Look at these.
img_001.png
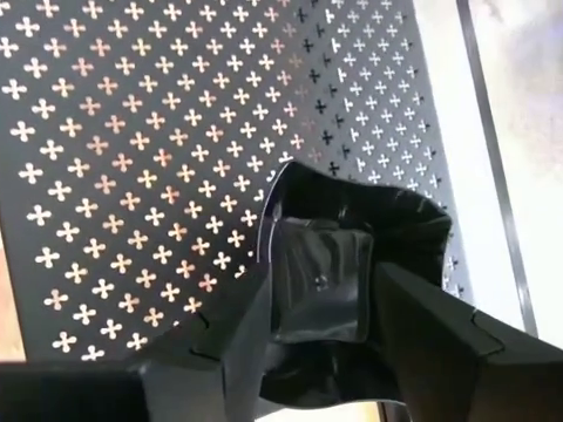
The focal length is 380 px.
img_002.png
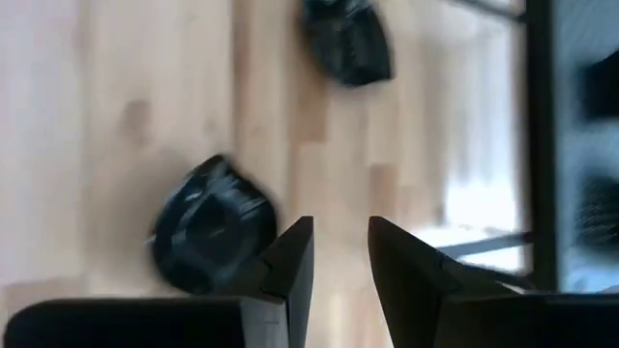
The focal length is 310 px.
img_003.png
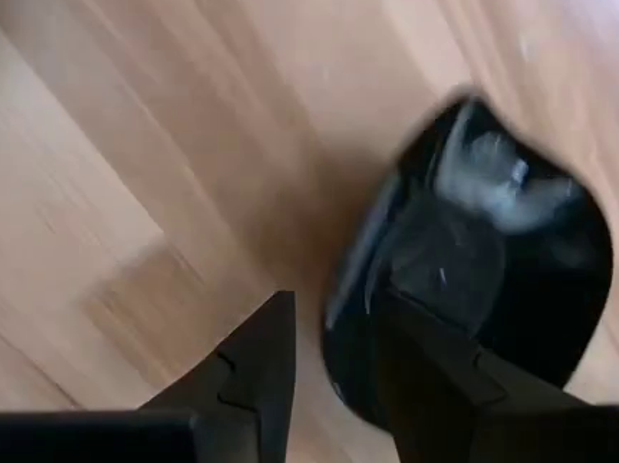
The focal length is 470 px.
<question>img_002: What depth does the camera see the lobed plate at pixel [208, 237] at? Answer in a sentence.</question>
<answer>The lobed plate at pixel [208, 237] appears at a camera distance of 8.2 in.</answer>
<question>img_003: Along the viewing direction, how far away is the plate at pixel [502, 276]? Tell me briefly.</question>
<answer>The depth of the plate at pixel [502, 276] is 5.1 in.</answer>
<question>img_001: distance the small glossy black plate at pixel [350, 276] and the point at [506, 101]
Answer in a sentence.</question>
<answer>The 3D distance between the small glossy black plate at pixel [350, 276] and the point at [506, 101] comes to 70.3 in.</answer>
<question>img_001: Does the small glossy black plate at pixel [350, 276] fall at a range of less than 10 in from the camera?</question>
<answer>Yep</answer>
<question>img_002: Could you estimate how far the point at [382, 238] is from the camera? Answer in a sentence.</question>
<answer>In camera coordinates, the point at [382, 238] has a depth of 3.5 in.</answer>
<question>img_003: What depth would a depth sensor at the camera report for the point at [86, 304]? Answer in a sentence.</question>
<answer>Seen from the camera, the point at [86, 304] lies at a depth of 5.0 in.</answer>
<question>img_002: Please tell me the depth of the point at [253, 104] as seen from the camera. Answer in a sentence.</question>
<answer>Looking through the camera, the point at [253, 104] is about 9.8 in away.</answer>
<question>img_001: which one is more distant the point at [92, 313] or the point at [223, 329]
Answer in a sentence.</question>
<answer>From the camera's viewpoint, the farther of the point at [92, 313] and the point at [223, 329] is the point at [92, 313].</answer>
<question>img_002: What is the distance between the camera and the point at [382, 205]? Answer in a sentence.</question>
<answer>Along the camera's viewing axis, the point at [382, 205] is 12.1 in out.</answer>
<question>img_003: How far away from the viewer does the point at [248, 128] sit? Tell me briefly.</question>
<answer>The depth of the point at [248, 128] is 5.0 in.</answer>
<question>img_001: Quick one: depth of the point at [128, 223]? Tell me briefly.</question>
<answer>The point at [128, 223] sits 6.1 in from the camera.</answer>
